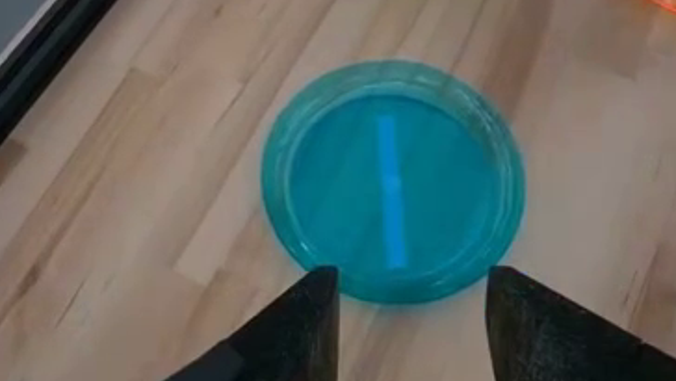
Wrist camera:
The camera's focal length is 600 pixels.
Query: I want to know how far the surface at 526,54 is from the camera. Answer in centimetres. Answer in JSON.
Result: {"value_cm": 40.9}
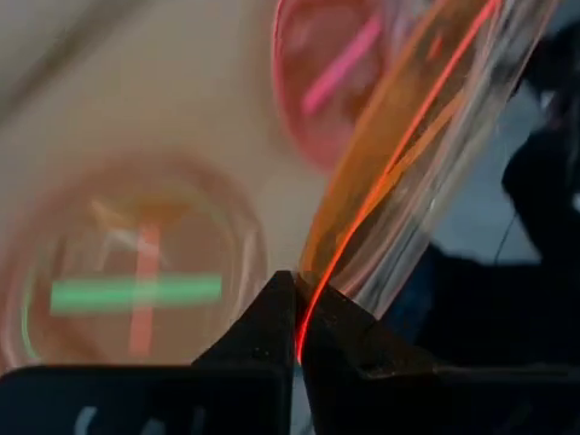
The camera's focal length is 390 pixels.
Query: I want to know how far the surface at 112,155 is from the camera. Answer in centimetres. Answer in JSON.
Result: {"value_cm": 18.7}
